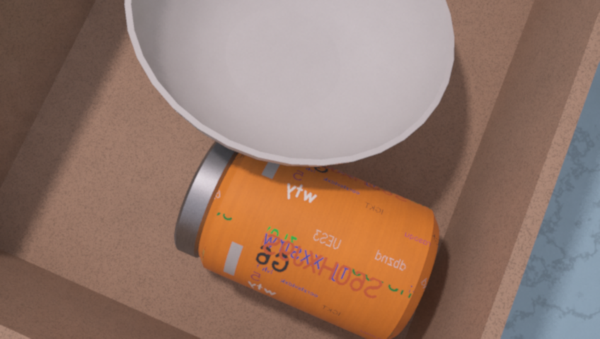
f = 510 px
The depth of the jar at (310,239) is 25.6 cm.
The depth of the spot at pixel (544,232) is 34.1 cm.
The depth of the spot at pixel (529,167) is 24.1 cm.
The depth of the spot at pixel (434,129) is 34.8 cm.
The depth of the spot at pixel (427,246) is 25.9 cm.
